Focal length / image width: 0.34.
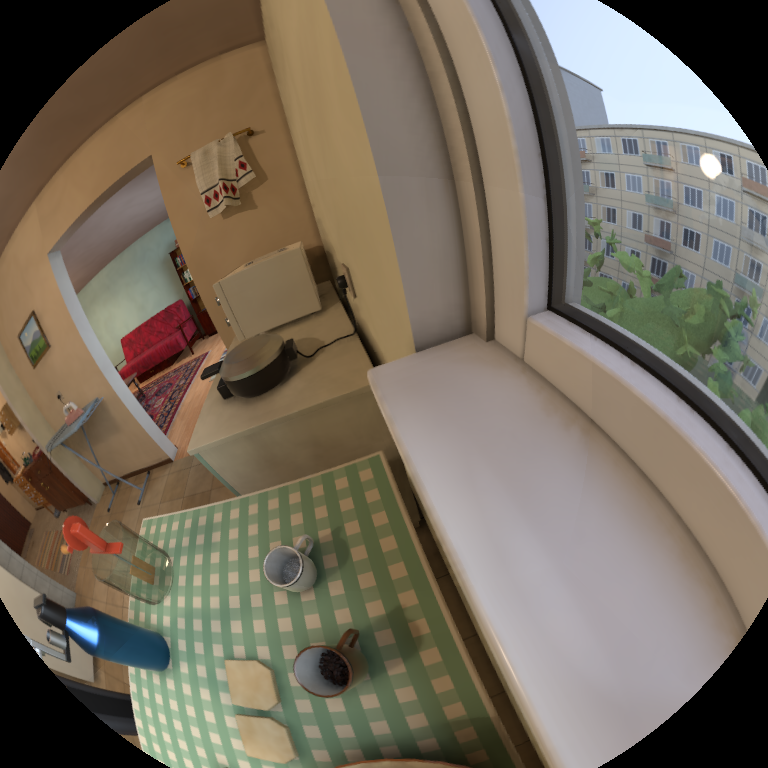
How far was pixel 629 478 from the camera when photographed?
0.117 metres

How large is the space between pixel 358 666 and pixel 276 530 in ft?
0.979

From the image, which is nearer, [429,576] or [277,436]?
[429,576]

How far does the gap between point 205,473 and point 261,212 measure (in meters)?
1.791

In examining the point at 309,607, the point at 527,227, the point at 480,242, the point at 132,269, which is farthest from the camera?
the point at 132,269

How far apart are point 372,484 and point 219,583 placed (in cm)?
37.6

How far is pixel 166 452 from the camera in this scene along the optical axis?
5.592 feet

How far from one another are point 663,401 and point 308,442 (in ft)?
2.045

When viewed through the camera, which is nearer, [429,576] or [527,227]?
[527,227]

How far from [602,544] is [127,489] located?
3.133 metres

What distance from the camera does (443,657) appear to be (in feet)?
0.694

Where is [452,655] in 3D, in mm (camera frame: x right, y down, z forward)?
(92, 363, 211)

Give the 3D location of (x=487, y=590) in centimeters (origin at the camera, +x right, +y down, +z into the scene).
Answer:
(5.4, 10.8, 10.2)

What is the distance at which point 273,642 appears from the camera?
0.248 m

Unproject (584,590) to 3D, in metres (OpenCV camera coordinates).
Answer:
(0.107, 0.110, 0.081)

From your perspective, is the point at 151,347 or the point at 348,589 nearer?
the point at 348,589

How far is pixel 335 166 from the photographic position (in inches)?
12.10

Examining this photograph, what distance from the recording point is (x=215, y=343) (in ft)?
12.743

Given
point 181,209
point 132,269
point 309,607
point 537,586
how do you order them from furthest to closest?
1. point 132,269
2. point 181,209
3. point 309,607
4. point 537,586

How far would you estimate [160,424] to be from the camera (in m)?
2.283

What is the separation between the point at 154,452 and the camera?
1.651 m

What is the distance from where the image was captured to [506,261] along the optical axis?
201 millimetres

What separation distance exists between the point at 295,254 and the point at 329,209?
1.059 feet
